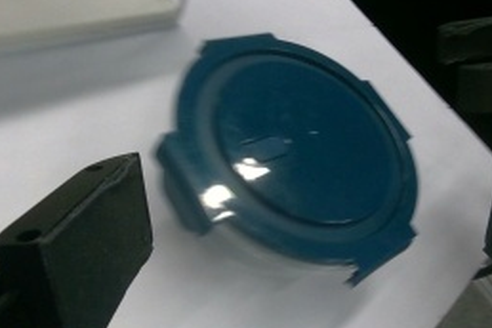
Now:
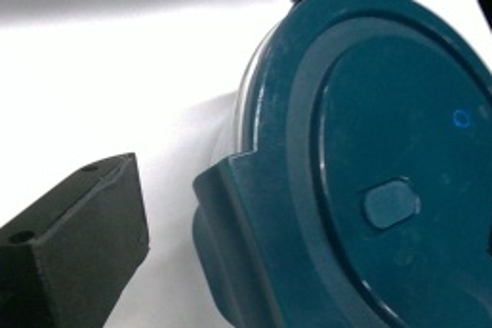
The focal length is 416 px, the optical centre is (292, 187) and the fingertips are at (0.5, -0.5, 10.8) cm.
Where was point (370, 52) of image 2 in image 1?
[249, 73]
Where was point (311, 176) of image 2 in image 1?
[214, 139]
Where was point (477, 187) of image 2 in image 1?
[339, 135]
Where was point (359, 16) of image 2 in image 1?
[239, 56]
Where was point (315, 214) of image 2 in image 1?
[219, 156]
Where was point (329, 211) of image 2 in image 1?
[227, 154]
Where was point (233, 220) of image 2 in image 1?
[171, 164]
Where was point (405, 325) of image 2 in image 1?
[287, 209]
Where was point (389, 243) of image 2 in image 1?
[271, 168]
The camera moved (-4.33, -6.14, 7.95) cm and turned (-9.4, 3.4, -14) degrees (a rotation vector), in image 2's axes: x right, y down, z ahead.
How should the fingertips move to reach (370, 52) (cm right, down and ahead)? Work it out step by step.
Match in image 1: (249, 73)
Lens distortion: small
With the camera's turn undone = (249, 73) rotated by (9.4, -3.4, 14) degrees = (260, -16)
Shift in x = 260 - 370 = -110 px
Pixels from centre = 260 - 292 = -32 px
Depth = (focal length × move right - pixels from centre × move ahead) / shift = (416 × (-4.33) - (-32) × 7.95) / (-110) = (-1801.28 - (-254.4)) / (-110) = -1546.88 / (-110) = 14.1 cm
Right of the camera = (x - centre x) × depth / focal length = (370 - 292) × 14.1 / 416 = 2.6 cm
Down from the camera = (y - centre y) × depth / focal length = (52 - 187) × 14.1 / 416 = -4.6 cm
Offset = (right, down, depth) - fingertips = (2.6, -4.6, 14.1) - (0.5, -0.5, 10.8) = (2.1, -4.1, 3.3) cm
Between the fingers? no
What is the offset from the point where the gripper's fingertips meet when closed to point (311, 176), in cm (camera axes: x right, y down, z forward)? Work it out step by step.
Match in image 1: (214, 139)
Lens distortion: small
With the camera's turn undone = (214, 139) rotated by (9.4, -3.4, 14) degrees = (208, 46)
Shift in y = 46 - 176 = -130 px
Pixels from centre = 46 - 187 = -141 px
Depth = (focal length × move down - pixels from centre × move ahead) / shift = (416 × (-6.14) - (-141) × 7.95) / (-130) = (-2554.24 - (-1120.95)) / (-130) = -1433.29 / (-130) = 11.0 cm
Right of the camera = (x - centre x) × depth / focal length = (311 - 292) × 11.0 / 416 = 0.5 cm
Down from the camera = (y - centre y) × depth / focal length = (176 - 187) × 11.0 / 416 = -0.3 cm
Offset = (right, down, depth) - fingertips = (0.5, -0.3, 11.0) - (0.5, -0.5, 10.8) = (0.0, 0.2, 0.2) cm
Between the fingers? yes
